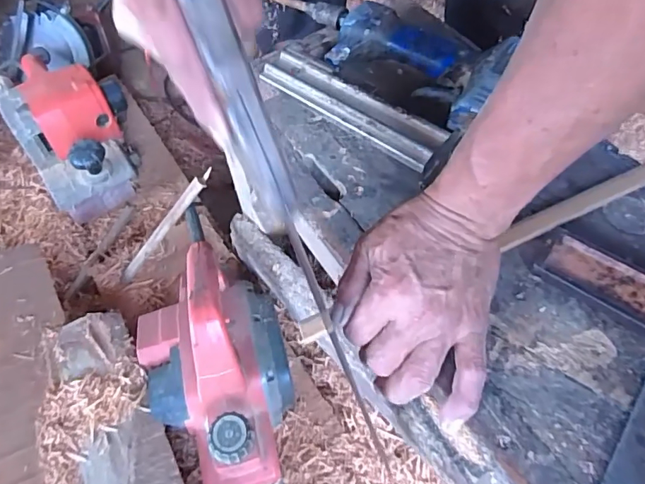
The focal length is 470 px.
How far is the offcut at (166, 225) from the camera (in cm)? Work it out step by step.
Endpoints: (211, 167), (124, 283)
True size ≈ 18.3 cm
Apparent size = √((211 − 124)² + (283 − 167)²) = 145 px
Distance from the camera = focal length × true size / apparent size = 470 × 18.3 / 145 = 59.3 cm
